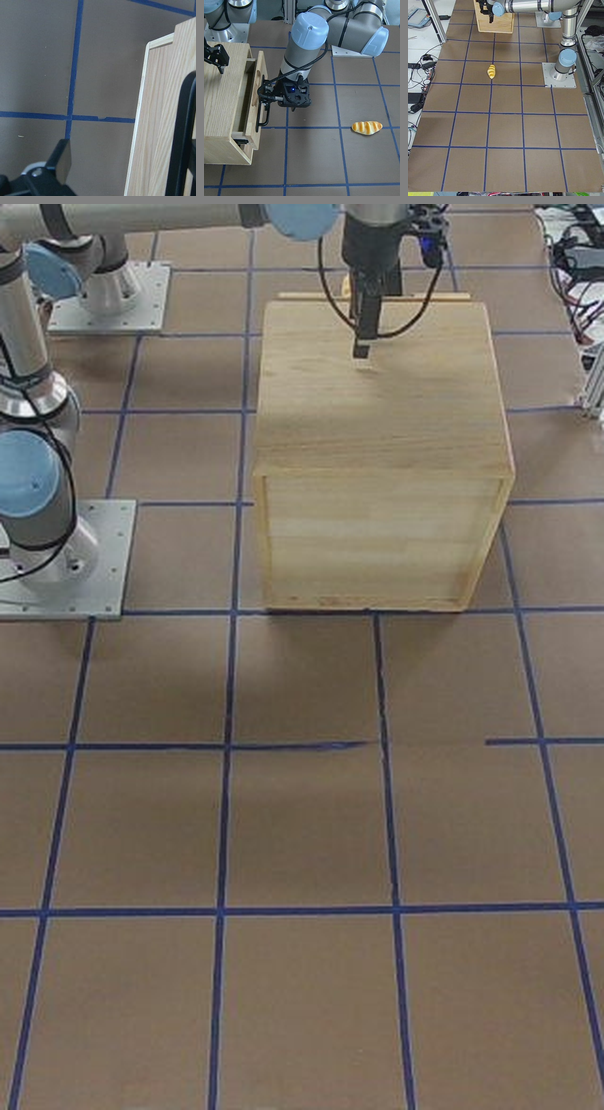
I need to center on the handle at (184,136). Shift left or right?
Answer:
Looks like right.
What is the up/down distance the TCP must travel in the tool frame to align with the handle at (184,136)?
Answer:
It's 1.7 cm up.
